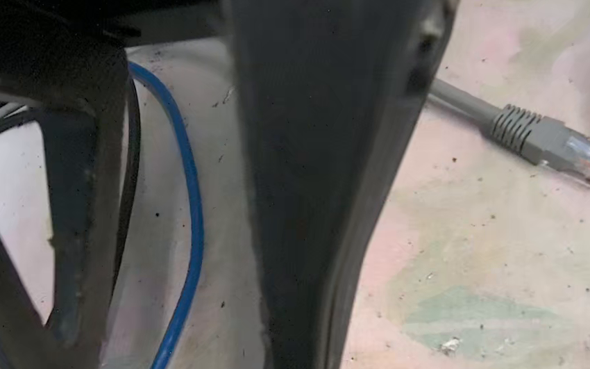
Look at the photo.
What's the depth to the point at 525,302 in centimetres? Roughly is fine. Number only.
17
What's the depth to the point at 417,185 in centimetres? Roughly is fine. Number only.
20
What's the depth to the point at 271,364 in centimetres? Roughly is fine. Number only.
6
What's the depth to the point at 484,233 in centimetres? Roughly is fine. Number only.
18
What's the depth to the point at 203,214 in centimetres? Roughly is fine. Number only.
24
What's the depth to the point at 552,62 in centimetres? Roughly is fine. Number only.
21
i need the depth for the point at 149,190
I need it in centimetres. Roughly is fine. Number only.
27
